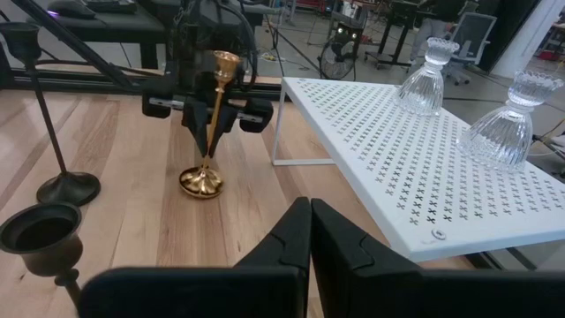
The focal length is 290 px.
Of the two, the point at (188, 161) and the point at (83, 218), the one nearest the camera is the point at (83, 218).
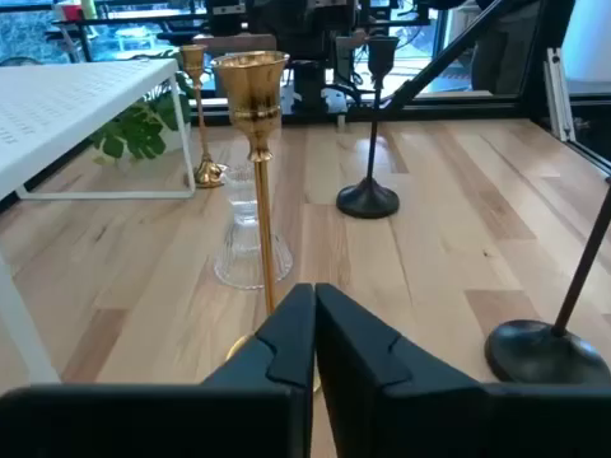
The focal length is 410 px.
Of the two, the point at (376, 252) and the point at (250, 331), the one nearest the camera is the point at (250, 331).
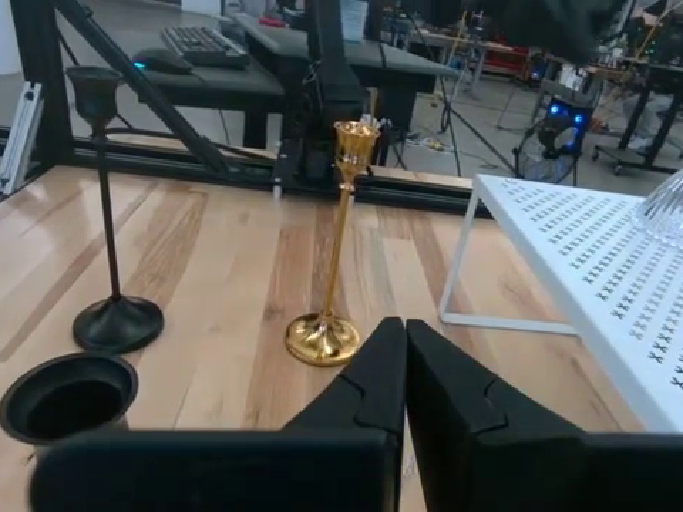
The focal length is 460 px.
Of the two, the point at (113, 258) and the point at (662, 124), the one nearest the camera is the point at (113, 258).
